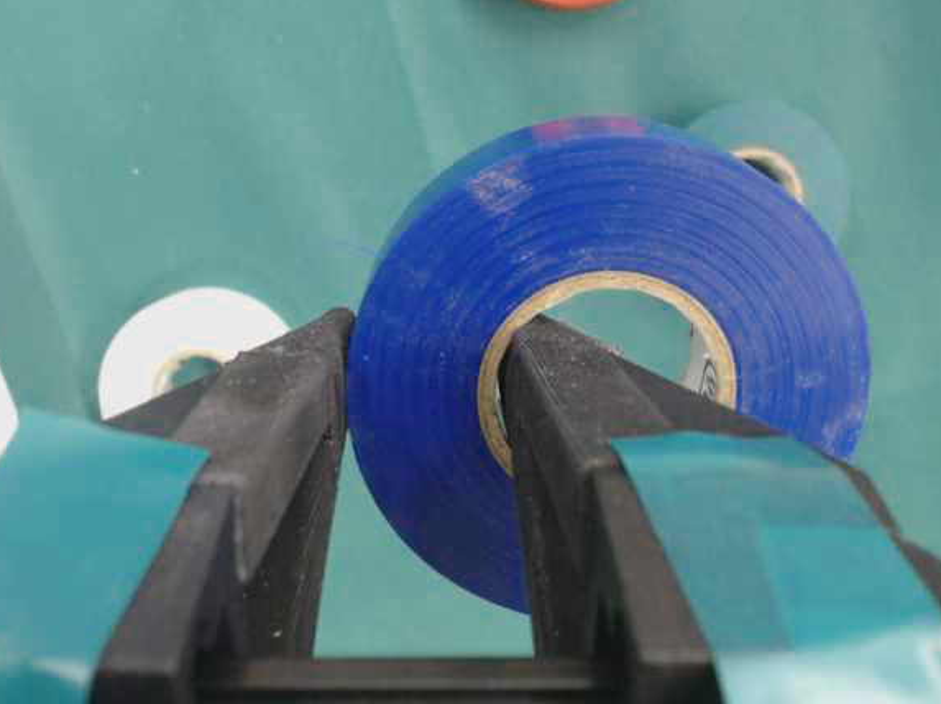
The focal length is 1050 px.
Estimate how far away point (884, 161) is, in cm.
38.9
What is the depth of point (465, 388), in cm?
12.8
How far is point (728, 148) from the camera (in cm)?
37.2
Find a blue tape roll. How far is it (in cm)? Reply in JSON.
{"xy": [772, 125], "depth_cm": 37.1}
